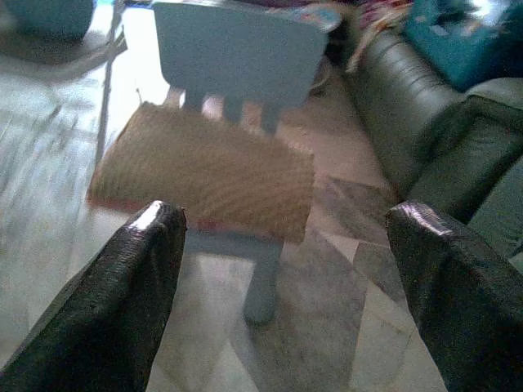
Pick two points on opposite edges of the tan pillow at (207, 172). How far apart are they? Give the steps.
Real size ~ 41.2 cm
Edge pixels: (108, 149), (311, 197)
Size in the image = sqrt((311 - 108)**2 + (197 - 149)**2) = 209 px
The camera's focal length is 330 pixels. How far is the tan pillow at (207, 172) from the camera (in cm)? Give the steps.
Depth = focal length * real size / size in the image = 330 * 41.2 / 209 = 65.1 cm
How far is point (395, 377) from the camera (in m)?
0.811
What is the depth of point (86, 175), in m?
1.138
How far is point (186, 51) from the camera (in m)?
0.694
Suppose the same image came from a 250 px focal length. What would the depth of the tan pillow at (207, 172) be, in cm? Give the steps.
Depth = focal length * real size / size in the image = 250 * 41.2 / 209 = 49.3 cm
